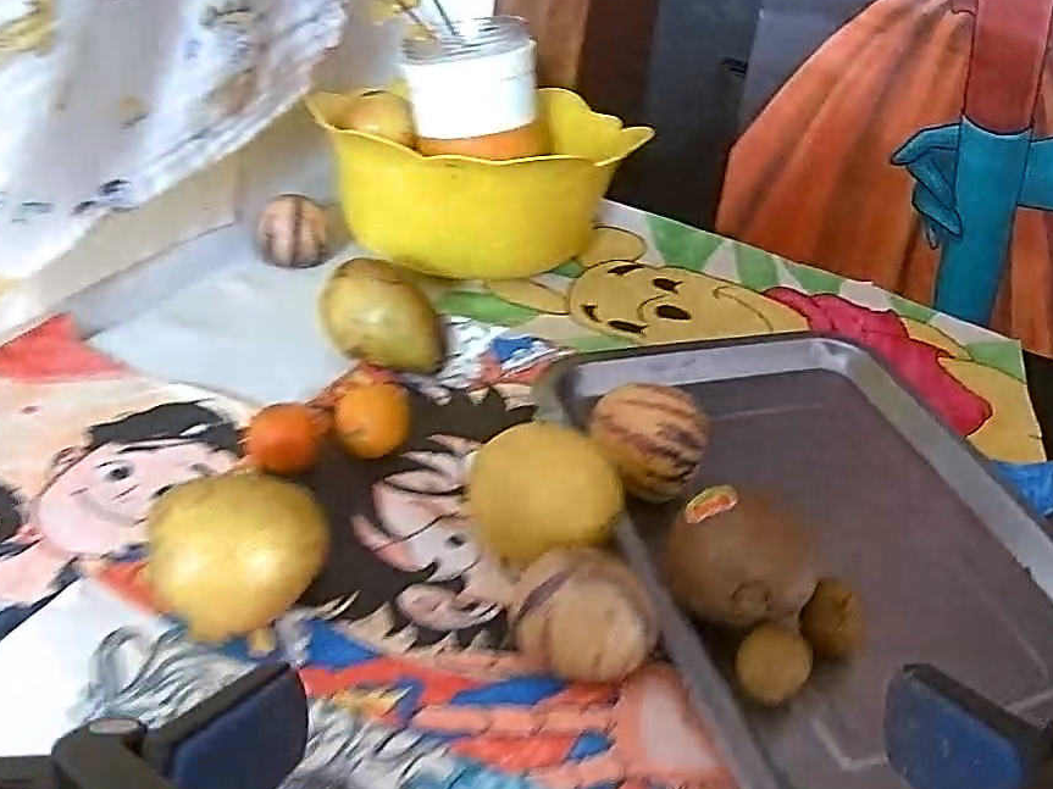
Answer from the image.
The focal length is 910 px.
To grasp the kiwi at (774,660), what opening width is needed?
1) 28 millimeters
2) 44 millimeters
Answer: 1
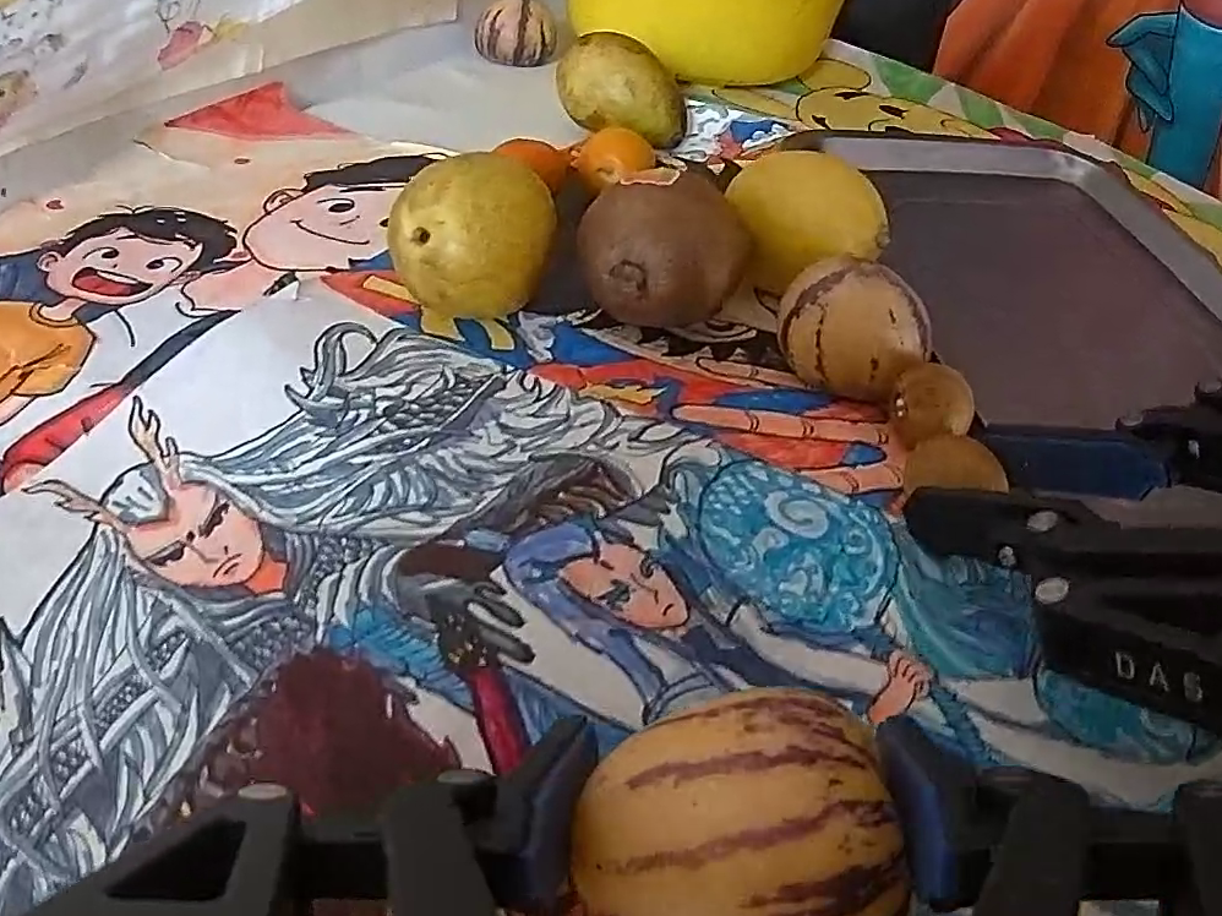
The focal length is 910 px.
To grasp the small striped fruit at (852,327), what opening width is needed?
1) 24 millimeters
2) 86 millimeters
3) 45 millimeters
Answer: 3
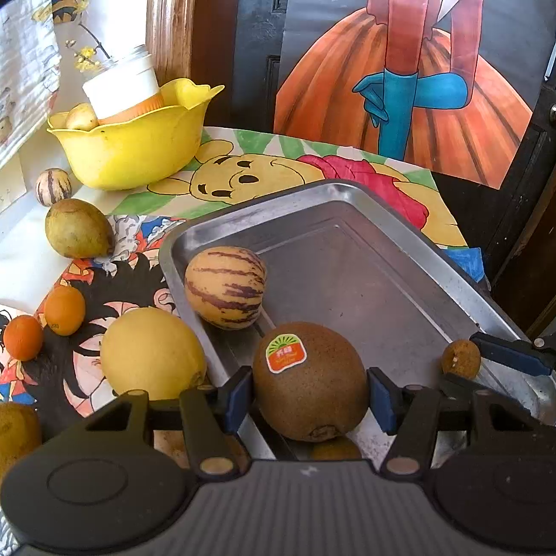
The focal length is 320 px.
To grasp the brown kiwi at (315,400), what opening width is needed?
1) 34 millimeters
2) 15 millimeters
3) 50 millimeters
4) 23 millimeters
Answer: 3
